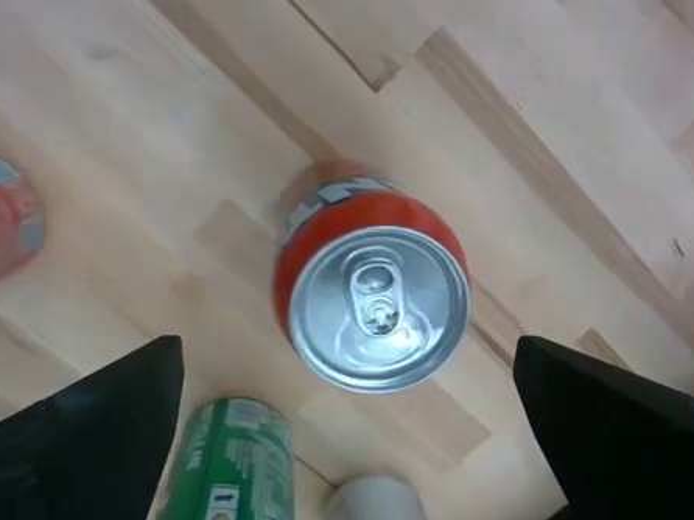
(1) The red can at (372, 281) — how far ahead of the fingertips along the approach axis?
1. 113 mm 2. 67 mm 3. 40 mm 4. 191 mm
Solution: 3
